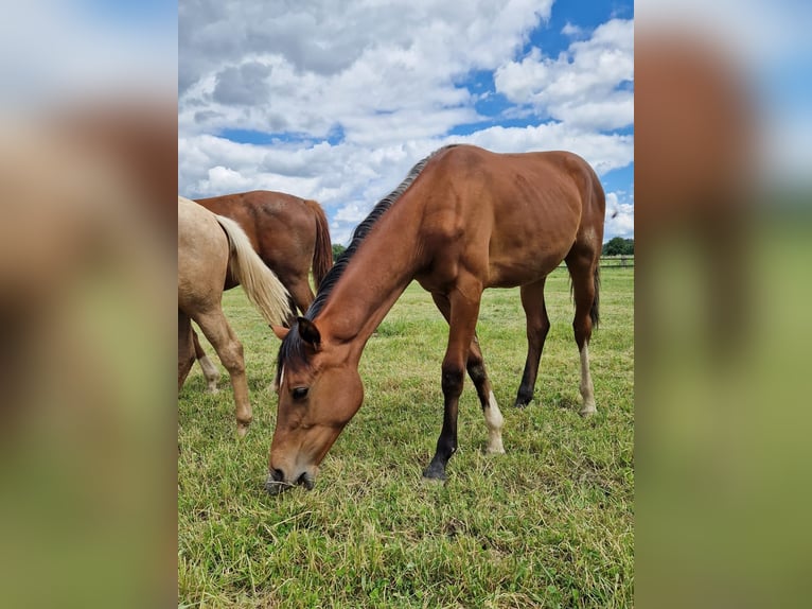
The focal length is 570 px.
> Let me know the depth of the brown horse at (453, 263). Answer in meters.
About 2.22 m.
